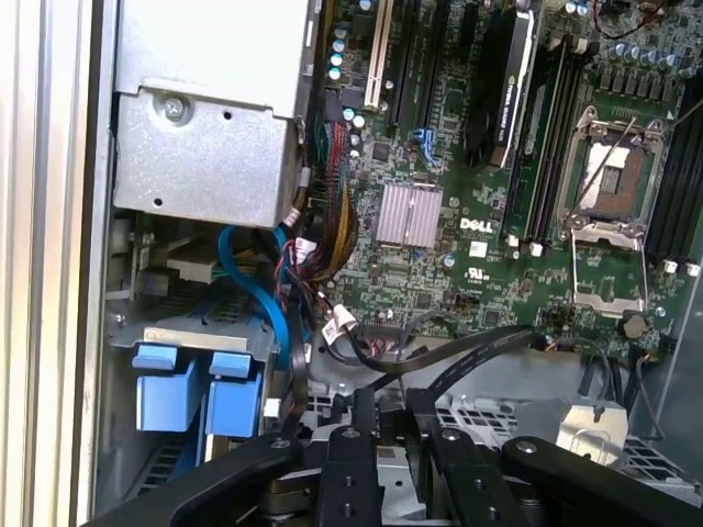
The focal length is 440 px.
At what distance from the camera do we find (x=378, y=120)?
1.008 ft

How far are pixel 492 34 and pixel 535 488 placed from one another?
26.7cm

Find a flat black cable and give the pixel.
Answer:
[472, 349]

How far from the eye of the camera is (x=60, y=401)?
170 mm

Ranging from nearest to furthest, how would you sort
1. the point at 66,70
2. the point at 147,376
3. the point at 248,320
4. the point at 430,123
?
the point at 66,70 < the point at 147,376 < the point at 248,320 < the point at 430,123

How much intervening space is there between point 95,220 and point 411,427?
0.136 metres

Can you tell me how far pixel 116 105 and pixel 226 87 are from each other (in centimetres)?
4.1

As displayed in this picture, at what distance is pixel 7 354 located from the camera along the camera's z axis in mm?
160

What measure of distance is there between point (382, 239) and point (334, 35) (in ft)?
0.463

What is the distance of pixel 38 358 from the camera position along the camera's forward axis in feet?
0.538

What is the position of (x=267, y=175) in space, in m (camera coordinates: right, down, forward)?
(-0.033, -0.036, 0.169)

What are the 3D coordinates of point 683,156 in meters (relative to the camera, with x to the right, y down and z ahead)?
(0.255, -0.086, 0.330)

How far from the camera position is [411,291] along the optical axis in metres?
0.334

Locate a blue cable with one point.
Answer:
[233,276]

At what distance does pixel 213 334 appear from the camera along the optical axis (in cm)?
18.9

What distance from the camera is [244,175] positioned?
16.8 cm

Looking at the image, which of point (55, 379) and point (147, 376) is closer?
point (55, 379)

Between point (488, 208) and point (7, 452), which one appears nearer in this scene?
point (7, 452)

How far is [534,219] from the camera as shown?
32.5cm
